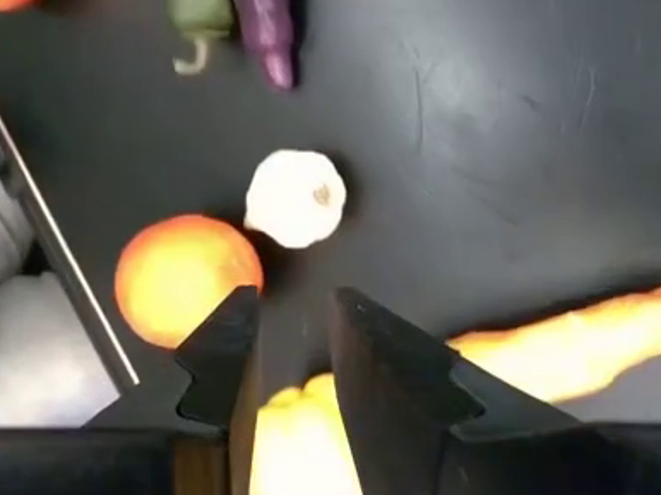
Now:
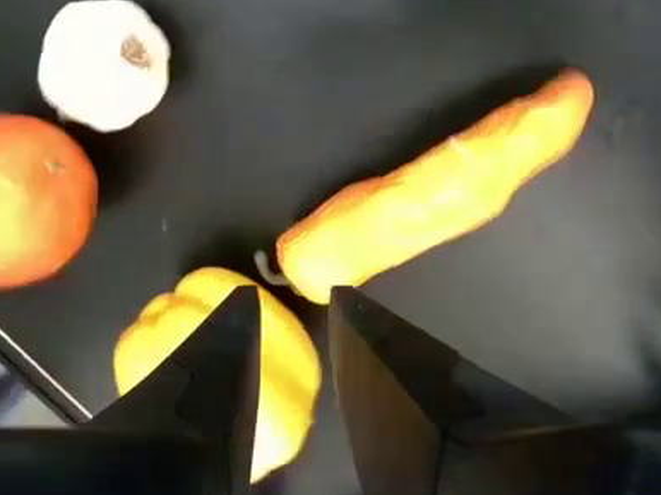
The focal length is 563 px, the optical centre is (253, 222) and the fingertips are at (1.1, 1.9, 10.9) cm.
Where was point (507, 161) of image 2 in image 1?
[617, 344]
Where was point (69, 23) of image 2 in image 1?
[277, 163]
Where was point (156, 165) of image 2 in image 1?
[312, 280]
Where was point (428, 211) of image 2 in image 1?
[540, 370]
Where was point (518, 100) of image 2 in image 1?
[634, 294]
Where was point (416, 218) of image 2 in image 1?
[528, 373]
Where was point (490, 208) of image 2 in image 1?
[595, 382]
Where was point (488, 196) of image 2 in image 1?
[595, 371]
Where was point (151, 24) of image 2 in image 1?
[339, 177]
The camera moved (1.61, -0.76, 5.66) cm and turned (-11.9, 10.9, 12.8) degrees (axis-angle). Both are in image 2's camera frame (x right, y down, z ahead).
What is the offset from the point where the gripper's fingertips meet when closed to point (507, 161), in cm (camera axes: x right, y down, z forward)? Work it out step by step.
Match in image 1: (617, 344)
Lens distortion: small, but the shift is too small to rely on once the turn is undone
Estimated depth ≈ 17.5 cm
Right of the camera = (x - centre x) · depth / focal length = (507 - 253) · 17.5 / 563 = 7.9 cm
Down from the camera = (y - centre y) · depth / focal length = (161 - 222) · 17.5 / 563 = -1.9 cm
Offset = (right, down, depth) - fingertips = (7.9, -1.9, 17.5) - (1.1, 1.9, 10.9) = (6.8, -3.8, 6.6) cm
Between the fingers? no
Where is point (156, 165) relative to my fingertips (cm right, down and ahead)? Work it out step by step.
Match in image 1: (312, 280)
Lens distortion: small
Corrected for the turn = (312, 280) rotated by (11.9, -10.9, -12.8) degrees = (203, 161)
Disparity in x = 203 - 156 = 47 px
Pixels from centre = 203 - 253 = -50 px
Depth = (focal length · move right - pixels from centre · move ahead) / disparity = (563 · 1.61 - (-50) · 5.66) / 47 = (906.43 - (-283)) / 47 = 1189.43 / 47 = 25.3 cm
Right of the camera = (x - centre x) · depth / focal length = (156 - 253) · 25.3 / 563 = -4.4 cm
Down from the camera = (y - centre y) · depth / focal length = (165 - 222) · 25.3 / 563 = -2.6 cm
Offset = (right, down, depth) - fingertips = (-4.4, -2.6, 25.3) - (1.1, 1.9, 10.9) = (-5.5, -4.5, 14.4) cm
Between the fingers? no
